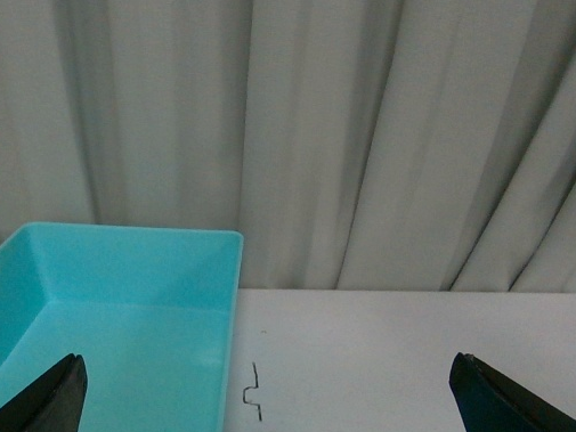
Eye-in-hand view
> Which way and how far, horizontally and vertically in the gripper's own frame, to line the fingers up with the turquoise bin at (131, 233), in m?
Left: 0.105 m / down: 0.151 m.
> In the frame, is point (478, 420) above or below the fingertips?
Below.
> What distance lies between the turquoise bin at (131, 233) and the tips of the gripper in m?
0.411 m.
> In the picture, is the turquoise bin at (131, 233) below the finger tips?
No.
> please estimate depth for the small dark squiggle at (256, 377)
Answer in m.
0.454 m.
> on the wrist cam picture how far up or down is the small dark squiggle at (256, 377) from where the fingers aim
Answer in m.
Down: 0.257 m.
